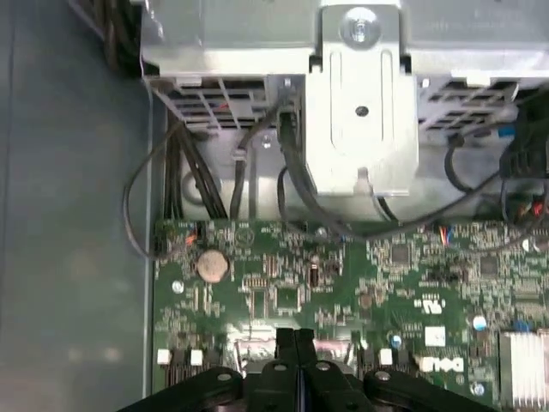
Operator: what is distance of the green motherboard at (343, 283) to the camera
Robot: Roughly 8.8 inches.
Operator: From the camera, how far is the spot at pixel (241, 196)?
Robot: Roughly 9.5 inches.
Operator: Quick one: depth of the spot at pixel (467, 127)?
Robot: Roughly 8.8 inches.
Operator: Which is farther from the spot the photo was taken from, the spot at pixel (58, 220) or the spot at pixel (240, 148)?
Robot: The spot at pixel (240, 148).
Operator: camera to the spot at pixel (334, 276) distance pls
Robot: Roughly 8.8 inches.
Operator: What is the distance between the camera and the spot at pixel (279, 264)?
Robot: Roughly 8.8 inches.
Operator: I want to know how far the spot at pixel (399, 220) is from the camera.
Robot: Roughly 9.3 inches.
